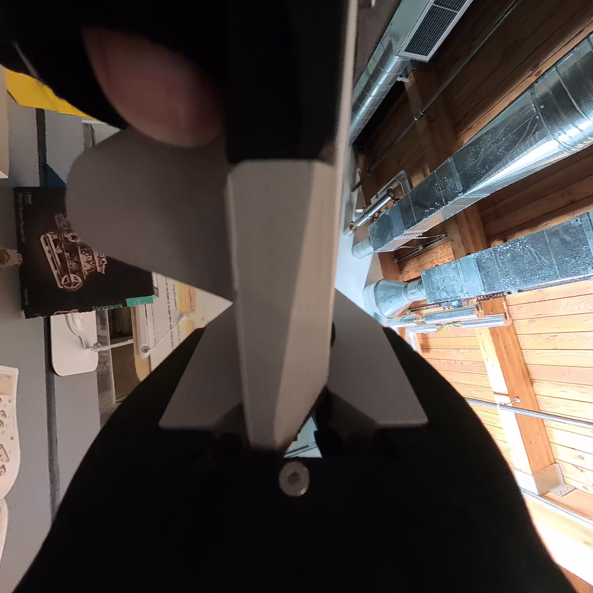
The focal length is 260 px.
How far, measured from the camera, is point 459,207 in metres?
2.039

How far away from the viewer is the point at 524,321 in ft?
7.190

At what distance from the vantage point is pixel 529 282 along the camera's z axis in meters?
1.587

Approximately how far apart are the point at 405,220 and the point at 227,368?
2.623m

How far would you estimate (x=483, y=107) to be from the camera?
228.8cm

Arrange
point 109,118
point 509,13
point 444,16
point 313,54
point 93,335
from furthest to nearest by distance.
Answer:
point 444,16 > point 509,13 > point 93,335 > point 109,118 > point 313,54

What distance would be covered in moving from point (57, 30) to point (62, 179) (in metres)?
0.697

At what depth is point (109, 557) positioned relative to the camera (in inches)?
1.62

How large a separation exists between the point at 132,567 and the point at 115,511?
0.036 ft

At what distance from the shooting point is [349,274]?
3291 mm

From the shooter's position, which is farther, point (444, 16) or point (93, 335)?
point (444, 16)

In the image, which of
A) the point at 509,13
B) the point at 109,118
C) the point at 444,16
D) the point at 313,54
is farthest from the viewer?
the point at 444,16

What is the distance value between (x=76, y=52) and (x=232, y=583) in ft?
0.275

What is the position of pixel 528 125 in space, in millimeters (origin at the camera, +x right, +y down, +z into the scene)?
(1259, -932, 1408)

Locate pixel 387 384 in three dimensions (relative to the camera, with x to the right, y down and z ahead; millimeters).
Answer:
(26, 25, 73)

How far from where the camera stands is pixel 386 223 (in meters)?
2.632

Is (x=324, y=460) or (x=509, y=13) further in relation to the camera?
(x=509, y=13)

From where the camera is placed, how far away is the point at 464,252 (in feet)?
7.489

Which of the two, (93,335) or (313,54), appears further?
(93,335)

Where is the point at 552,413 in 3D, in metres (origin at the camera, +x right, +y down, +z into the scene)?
(2.076, 0.945, 2.084)

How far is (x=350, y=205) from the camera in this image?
3.494m

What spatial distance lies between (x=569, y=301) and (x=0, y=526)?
2838 millimetres

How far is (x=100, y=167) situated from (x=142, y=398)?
56 mm
